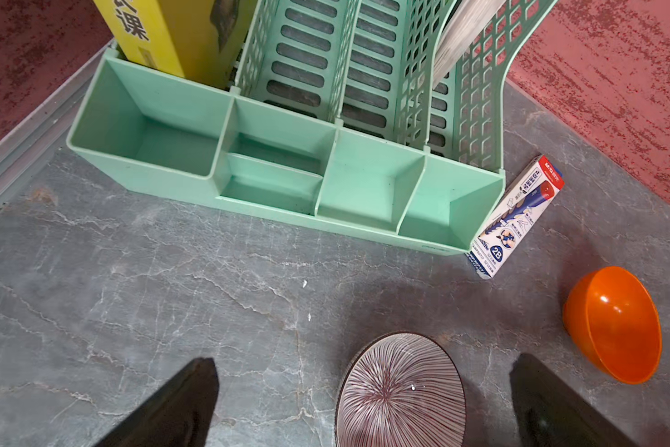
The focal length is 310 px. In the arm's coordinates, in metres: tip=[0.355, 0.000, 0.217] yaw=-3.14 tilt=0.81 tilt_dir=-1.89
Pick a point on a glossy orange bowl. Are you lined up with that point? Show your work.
Glossy orange bowl: pixel (608, 315)
Going straight down, the gripper lands at: (291, 320)
Offset right in the picture ≈ 0.379 m
Offset up in the picture ≈ -0.003 m
Picture right, in the arm's axes = (cos(yaw), sin(yaw)) = (cos(-3.14), sin(-3.14)) = (-1.000, -0.002)
Picture up, in the arm's axes = (-sin(yaw), cos(yaw)) = (0.002, -1.000)
Move = offset right × picture right + offset up × picture up = 0.379 × (-1.000, -0.002) + (-0.003) × (0.002, -1.000) = (-0.379, 0.002) m
Goal = tip + move = (0.355, 0.000) + (-0.379, 0.002) = (-0.024, 0.002) m
Length of the move = √((-0.379)² + 0.002²) = 0.379 m
Lined up (within 0.02 m)? 0.379 ≥ 0.02, so no
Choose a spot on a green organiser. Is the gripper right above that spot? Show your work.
Green organiser: pixel (330, 145)
Going straight down, the gripper lands at: (291, 320)
Offset right in the picture ≈ 0.017 m
Offset up in the picture ≈ 0.134 m
Picture right, in the arm's axes = (cos(yaw), sin(yaw)) = (cos(-3.14), sin(-3.14)) = (-1.000, -0.002)
Picture up, in the arm's axes = (-sin(yaw), cos(yaw)) = (0.002, -1.000)
Move = offset right × picture right + offset up × picture up = 0.017 × (-1.000, -0.002) + 0.134 × (0.002, -1.000) = (-0.017, -0.134) m
Goal = tip + move = (0.355, 0.000) + (-0.017, -0.134) = (0.338, -0.134) m
Length of the move = √((-0.017)² + (-0.134)²) = 0.135 m
Lined up (within 0.02 m)? 0.135 ≥ 0.02, so no
